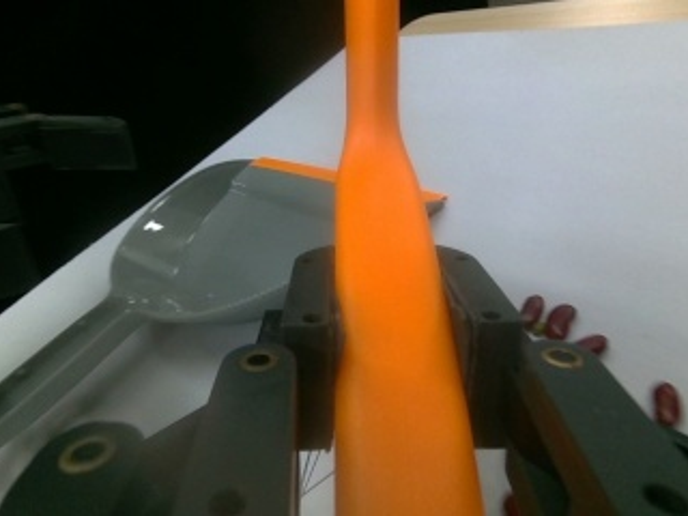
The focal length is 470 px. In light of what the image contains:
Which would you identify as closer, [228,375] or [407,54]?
[228,375]

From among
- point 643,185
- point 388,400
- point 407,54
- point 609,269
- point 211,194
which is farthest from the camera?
point 407,54

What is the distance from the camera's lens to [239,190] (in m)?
0.336

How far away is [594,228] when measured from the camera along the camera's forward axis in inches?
7.74

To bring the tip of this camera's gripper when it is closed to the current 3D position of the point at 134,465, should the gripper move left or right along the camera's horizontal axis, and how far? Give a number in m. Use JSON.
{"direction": "left", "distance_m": 0.033}

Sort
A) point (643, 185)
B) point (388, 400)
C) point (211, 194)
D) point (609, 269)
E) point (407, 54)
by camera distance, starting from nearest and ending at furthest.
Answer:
1. point (388, 400)
2. point (609, 269)
3. point (643, 185)
4. point (211, 194)
5. point (407, 54)

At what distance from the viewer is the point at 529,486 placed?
65 millimetres

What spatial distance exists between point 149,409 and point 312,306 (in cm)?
17.7

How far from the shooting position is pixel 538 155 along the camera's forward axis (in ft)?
0.802

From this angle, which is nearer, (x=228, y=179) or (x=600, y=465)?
(x=600, y=465)

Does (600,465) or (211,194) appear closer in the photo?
(600,465)

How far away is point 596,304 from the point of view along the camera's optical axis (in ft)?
0.562

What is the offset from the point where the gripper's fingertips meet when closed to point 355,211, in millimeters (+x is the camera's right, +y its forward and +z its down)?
(-5, -19, -18)

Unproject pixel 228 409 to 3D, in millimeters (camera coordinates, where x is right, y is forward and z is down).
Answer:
(-15, 60, 19)

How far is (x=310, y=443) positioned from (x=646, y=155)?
0.214 meters

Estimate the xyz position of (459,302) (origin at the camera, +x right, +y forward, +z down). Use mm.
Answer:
(20, 83, 8)

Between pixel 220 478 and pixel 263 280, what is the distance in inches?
8.28

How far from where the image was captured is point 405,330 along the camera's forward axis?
79 mm

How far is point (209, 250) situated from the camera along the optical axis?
297 mm

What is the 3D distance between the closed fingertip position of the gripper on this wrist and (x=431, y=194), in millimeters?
149

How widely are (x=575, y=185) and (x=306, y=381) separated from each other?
191 mm

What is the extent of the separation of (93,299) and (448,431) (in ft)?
1.011

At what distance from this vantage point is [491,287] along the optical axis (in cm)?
8.6

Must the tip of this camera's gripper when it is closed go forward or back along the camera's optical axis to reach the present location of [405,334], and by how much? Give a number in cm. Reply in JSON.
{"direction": "back", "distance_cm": 3.4}

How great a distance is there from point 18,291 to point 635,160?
252mm

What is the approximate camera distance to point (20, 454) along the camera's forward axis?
0.232 m

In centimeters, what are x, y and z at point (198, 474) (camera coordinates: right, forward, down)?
(-1.5, 4.9, 2.3)
